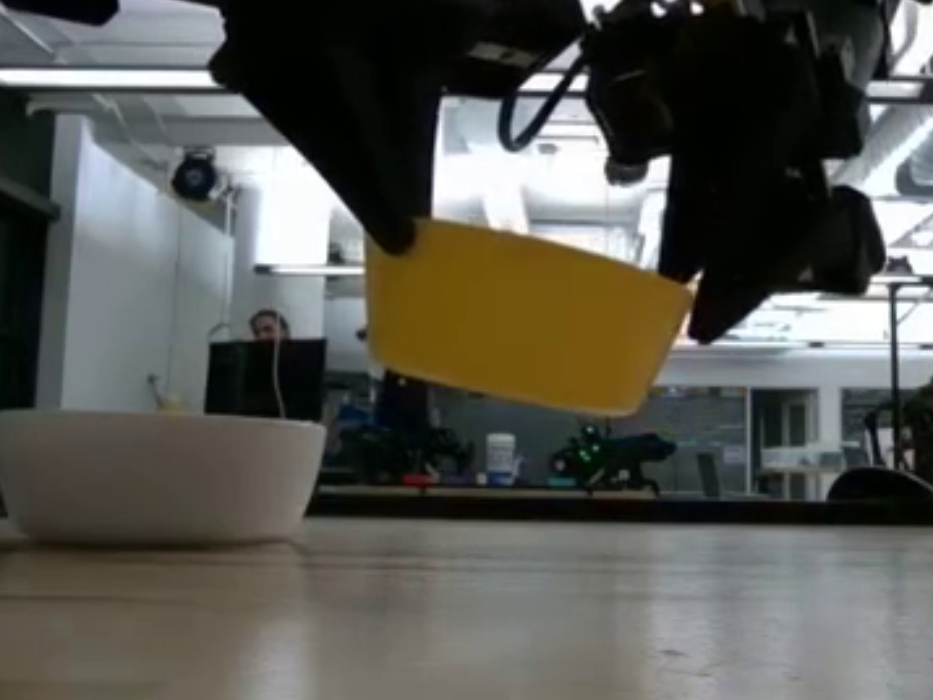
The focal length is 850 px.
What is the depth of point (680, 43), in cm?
33.2
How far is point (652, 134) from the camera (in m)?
0.365
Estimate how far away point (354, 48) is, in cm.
24.6
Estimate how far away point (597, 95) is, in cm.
35.0
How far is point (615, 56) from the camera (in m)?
0.341
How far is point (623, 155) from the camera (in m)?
0.377
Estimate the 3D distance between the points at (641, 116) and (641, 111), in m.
0.003
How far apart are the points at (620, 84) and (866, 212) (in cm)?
11.4
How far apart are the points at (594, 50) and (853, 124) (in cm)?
10.7
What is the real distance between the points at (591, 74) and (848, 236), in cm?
12.2
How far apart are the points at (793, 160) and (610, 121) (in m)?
0.079
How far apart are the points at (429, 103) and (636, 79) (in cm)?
10.9
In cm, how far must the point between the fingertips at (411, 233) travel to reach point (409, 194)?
1.2
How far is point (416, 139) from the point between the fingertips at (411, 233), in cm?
2.9
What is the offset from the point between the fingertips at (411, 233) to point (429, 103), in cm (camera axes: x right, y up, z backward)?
0.5, 4.2, -0.5
